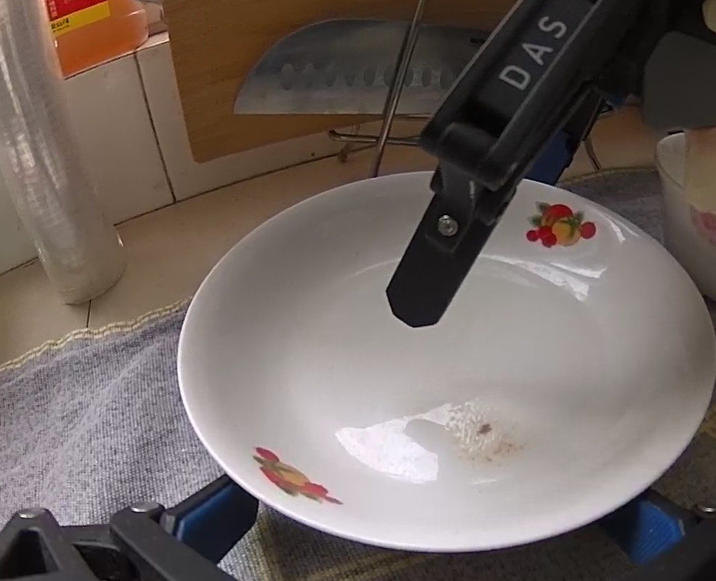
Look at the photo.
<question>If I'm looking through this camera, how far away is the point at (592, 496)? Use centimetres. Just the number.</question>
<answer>11.2</answer>
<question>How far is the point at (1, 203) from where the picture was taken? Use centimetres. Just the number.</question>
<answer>28.6</answer>
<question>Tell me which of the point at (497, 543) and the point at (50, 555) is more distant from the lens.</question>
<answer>point at (497, 543)</answer>
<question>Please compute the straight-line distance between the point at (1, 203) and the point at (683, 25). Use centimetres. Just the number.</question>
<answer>37.1</answer>
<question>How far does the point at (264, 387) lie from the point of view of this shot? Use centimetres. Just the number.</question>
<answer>17.4</answer>
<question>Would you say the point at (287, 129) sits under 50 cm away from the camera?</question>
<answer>yes</answer>
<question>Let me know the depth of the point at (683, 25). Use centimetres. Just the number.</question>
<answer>12.0</answer>
